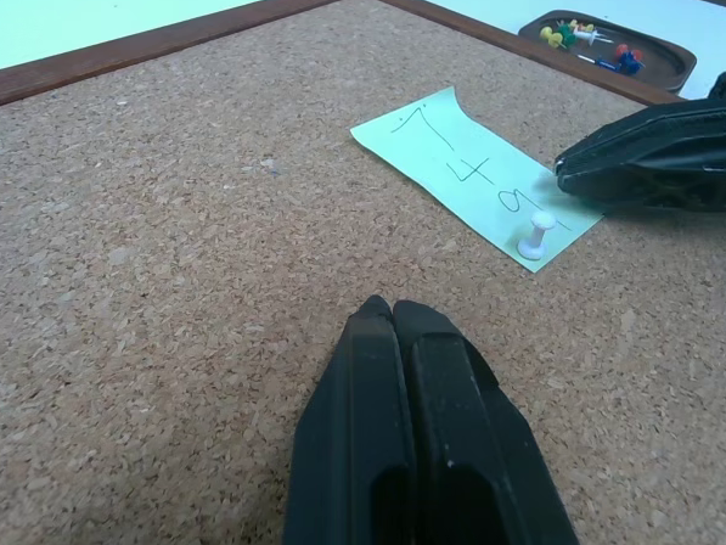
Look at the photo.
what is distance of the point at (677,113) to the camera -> It's roughly 13.7 cm from the lens.
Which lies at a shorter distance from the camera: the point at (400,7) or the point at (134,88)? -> The point at (134,88) is the nearer one.
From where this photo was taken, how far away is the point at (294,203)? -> Approximately 13.5 cm.
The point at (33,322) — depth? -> I'd say 9.7 cm.
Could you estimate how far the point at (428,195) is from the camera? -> Around 14.6 cm.
